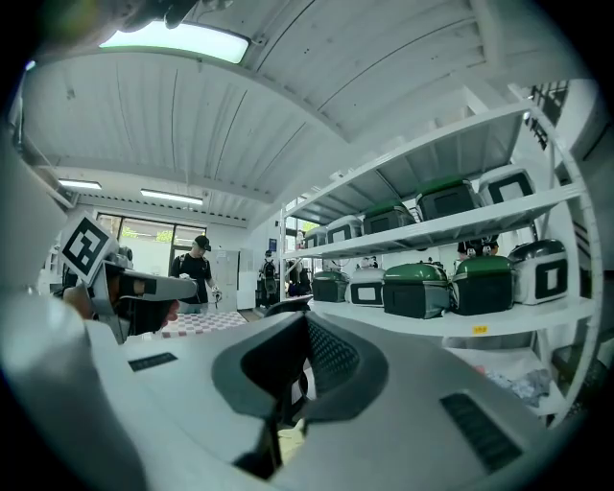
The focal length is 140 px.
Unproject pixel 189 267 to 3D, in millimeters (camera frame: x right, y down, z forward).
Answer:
(-1401, 284, 1431)

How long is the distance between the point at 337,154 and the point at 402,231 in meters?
1.52

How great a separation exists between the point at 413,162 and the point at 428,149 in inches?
4.83

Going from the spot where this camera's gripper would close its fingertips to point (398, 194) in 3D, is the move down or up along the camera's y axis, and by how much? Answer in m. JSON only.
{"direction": "up", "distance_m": 0.448}

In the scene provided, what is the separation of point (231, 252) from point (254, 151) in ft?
8.87

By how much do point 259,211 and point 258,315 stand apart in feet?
8.47

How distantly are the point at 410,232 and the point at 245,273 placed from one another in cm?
392.3

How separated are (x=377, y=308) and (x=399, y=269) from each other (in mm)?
290

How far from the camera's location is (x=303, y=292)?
483.3 cm

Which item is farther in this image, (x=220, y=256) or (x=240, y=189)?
(x=220, y=256)

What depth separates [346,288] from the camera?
1.00 m

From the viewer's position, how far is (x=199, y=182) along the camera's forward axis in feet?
6.68

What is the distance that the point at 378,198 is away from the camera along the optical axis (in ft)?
3.67

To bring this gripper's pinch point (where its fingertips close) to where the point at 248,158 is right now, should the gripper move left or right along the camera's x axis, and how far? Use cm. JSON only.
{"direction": "left", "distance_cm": 85.0}

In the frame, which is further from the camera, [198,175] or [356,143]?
[198,175]

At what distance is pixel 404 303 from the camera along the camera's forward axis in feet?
1.96

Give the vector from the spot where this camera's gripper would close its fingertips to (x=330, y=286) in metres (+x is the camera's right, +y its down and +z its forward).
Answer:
(0.185, 0.284, 0.991)

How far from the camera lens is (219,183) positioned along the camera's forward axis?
2.27 metres

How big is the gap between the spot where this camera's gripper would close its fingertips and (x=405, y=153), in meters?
0.85

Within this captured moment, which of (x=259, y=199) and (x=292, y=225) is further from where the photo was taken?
(x=292, y=225)

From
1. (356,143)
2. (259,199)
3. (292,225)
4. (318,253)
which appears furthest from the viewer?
(292,225)

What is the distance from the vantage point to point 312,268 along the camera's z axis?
5452 mm

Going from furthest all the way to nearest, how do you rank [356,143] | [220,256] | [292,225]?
[292,225] > [220,256] > [356,143]

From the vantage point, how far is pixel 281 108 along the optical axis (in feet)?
3.84

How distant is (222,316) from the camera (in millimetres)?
1367

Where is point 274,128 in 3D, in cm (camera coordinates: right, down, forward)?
(-38.1, -134.2, 140.7)

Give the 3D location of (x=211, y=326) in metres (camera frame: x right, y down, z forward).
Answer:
(-0.871, 0.758, 1.068)
